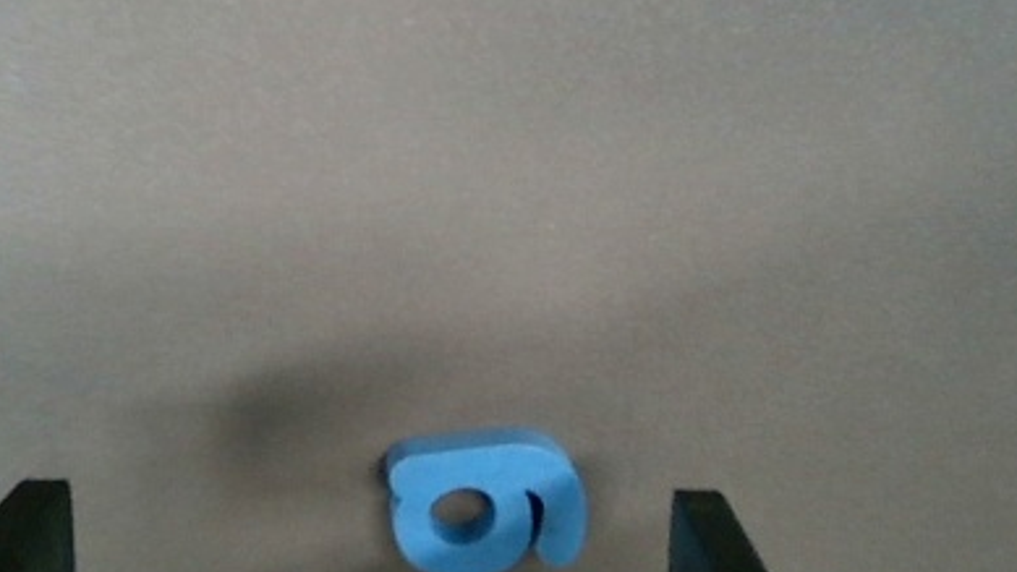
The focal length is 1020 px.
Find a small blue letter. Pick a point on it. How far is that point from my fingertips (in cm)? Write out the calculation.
Where the fingertips would meet: at (373, 537), depth ~ 16.4 cm
Small blue letter: at (524, 471), depth ~ 17.2 cm
Ahead = object depth - fingertip depth = 17.2 - 16.4 = 0.8 cm
Right of the fingertips ~ 2.5 cm
Down from the fingertips ~ -0.8 cm
Straight-line distance = sqrt(ahead**2 + right**2 + down**2) = sqrt(0.8**2 + 2.5**2 + (-0.8)**2) = 2.7 cm
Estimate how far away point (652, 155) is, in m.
0.175
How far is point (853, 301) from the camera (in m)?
0.179
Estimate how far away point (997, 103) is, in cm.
17.8
